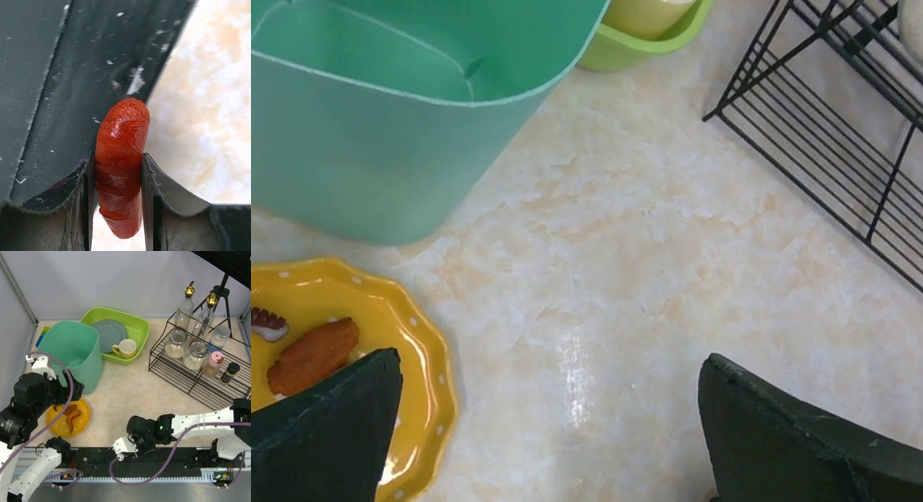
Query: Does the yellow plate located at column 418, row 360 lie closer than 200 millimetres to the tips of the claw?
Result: no
